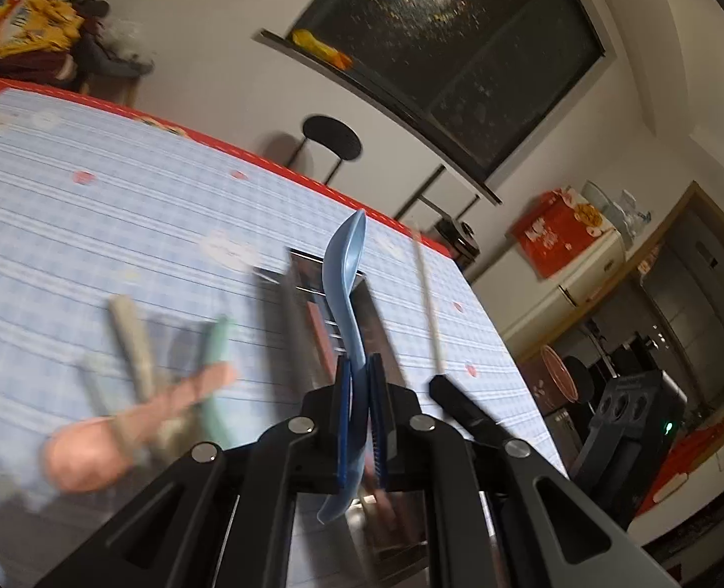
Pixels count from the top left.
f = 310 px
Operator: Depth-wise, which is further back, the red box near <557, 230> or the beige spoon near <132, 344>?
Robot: The red box.
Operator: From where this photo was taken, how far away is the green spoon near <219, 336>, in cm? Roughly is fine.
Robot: Approximately 22 centimetres.
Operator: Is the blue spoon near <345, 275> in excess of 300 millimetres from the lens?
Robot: No.
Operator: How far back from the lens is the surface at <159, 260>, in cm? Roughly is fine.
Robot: Approximately 23 centimetres.
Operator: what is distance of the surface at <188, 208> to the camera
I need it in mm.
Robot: Approximately 288 millimetres.
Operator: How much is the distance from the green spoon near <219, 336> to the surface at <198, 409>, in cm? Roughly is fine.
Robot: Approximately 7 centimetres.
